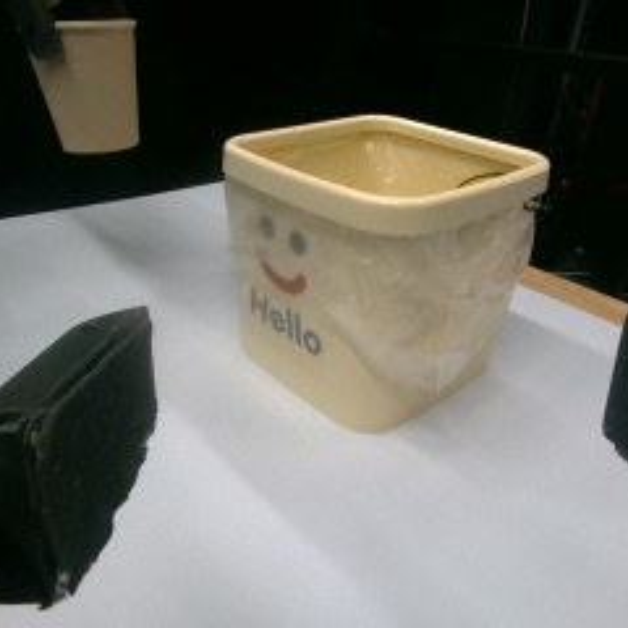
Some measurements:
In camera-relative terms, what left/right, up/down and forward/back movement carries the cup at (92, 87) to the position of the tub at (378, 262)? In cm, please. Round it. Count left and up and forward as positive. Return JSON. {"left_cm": -18, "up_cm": -12, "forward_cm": -9}
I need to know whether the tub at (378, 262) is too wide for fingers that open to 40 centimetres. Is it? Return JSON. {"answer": false}
